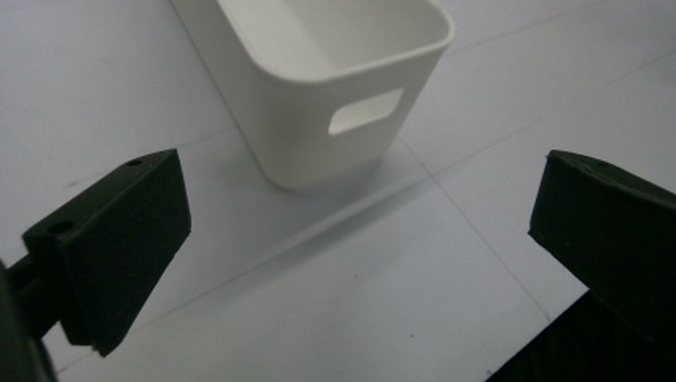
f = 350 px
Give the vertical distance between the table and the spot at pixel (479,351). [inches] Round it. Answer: 0
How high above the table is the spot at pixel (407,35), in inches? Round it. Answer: 3
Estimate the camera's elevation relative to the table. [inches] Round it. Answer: 7
